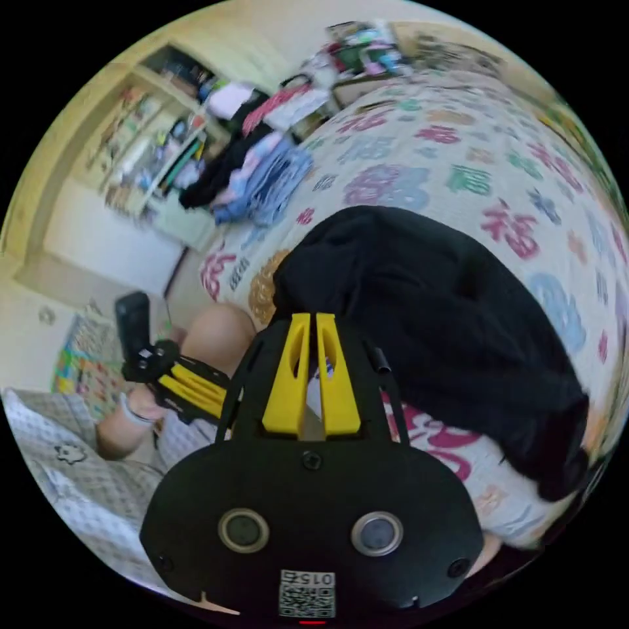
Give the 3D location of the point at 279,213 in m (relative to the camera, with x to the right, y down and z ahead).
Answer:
(-0.091, -0.262, 0.416)

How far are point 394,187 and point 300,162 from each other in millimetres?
270

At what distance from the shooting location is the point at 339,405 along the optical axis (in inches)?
2.61

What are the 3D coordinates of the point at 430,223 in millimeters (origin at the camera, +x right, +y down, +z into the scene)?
(156, -130, 203)

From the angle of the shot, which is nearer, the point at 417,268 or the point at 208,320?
the point at 417,268

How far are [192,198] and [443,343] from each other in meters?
0.581

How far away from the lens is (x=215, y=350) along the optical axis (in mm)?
297

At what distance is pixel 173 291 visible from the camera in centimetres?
200.6

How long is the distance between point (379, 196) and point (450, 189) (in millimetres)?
133

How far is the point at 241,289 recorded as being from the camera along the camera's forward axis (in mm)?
402

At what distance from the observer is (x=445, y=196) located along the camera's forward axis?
222mm

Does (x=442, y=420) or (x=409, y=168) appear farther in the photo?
(x=409, y=168)

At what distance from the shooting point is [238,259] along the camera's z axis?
0.442m

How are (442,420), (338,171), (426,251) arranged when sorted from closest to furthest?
(442,420)
(426,251)
(338,171)

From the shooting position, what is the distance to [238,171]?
307 millimetres

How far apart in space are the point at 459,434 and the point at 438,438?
2.8 cm

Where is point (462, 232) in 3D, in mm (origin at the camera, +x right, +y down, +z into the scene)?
(199, -117, 187)

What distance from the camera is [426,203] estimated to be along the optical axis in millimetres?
238

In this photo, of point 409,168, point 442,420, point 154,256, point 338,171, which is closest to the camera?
point 442,420

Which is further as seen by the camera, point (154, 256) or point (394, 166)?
point (154, 256)

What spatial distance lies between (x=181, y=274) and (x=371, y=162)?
2488 millimetres

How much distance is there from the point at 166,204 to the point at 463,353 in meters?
2.185

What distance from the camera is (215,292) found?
1.514 feet
